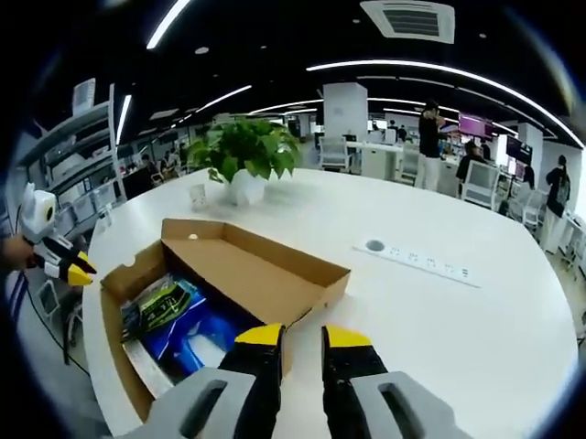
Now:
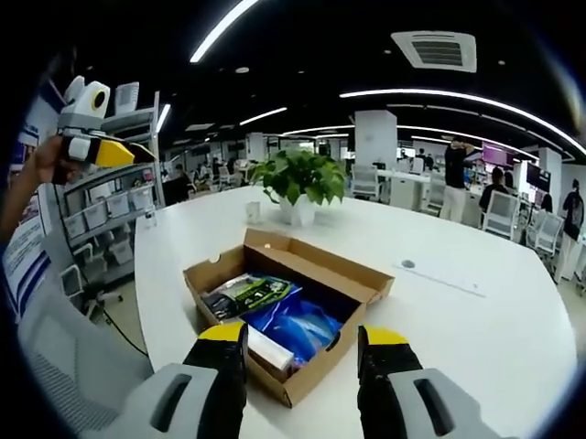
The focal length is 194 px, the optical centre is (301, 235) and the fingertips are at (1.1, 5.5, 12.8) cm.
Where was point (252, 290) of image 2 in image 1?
[160, 300]
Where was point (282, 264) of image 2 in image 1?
[188, 266]
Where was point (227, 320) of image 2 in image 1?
[128, 343]
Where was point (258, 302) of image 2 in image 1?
[158, 319]
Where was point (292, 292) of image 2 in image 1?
[192, 305]
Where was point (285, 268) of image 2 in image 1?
[191, 270]
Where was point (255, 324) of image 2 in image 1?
[153, 349]
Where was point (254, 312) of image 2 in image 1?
[152, 333]
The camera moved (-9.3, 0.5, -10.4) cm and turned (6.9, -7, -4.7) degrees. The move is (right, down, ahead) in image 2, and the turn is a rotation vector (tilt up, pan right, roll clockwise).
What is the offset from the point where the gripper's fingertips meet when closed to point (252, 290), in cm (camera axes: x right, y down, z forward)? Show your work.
Same point in image 1: (160, 300)
Lens distortion: too large to triangulate
Depth ≈ 32.5 cm
Right of the camera ≈ -8.6 cm
Down from the camera ≈ 9.8 cm
From the fingertips = (right, down, depth) - fingertips = (-8.6, 9.8, 32.5) - (1.1, 5.5, 12.8) = (-9.7, 4.3, 19.7) cm
Between the fingers? no
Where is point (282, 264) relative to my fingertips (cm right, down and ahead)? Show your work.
Same point in image 1: (188, 266)
Lens distortion: too large to triangulate
Depth ≈ 34.0 cm
Right of the camera ≈ -3.3 cm
Down from the camera ≈ 5.3 cm
From the fingertips = (right, down, depth) - fingertips = (-3.3, 5.3, 34.0) - (1.1, 5.5, 12.8) = (-4.4, -0.2, 21.2) cm
Between the fingers? no
